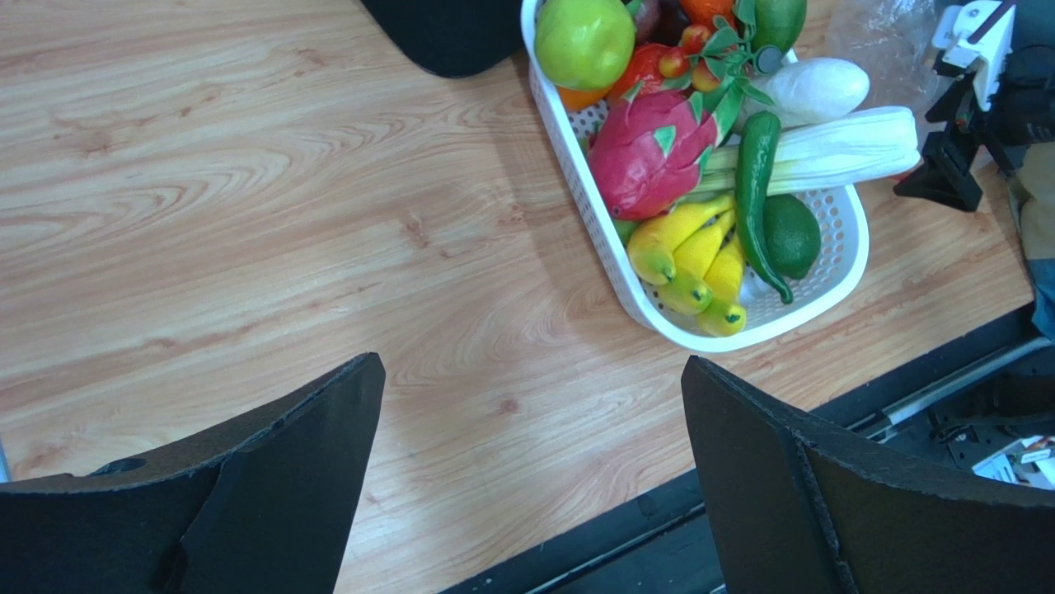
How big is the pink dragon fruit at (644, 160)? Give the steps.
Physical size ≈ 11.0 cm
Edges: (613, 215), (683, 95)
Apparent size = √((683 − 613)² + (215 − 95)²) = 139 px
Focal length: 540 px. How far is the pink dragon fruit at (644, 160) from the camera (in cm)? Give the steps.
Depth = focal length × physical size / apparent size = 540 × 11.0 / 139 = 42.7 cm
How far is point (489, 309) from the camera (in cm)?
46.7
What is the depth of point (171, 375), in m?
0.401
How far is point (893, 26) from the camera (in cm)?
63.5
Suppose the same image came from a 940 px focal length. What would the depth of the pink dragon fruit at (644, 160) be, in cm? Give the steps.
Depth = focal length × physical size / apparent size = 940 × 11.0 / 139 = 74.4 cm
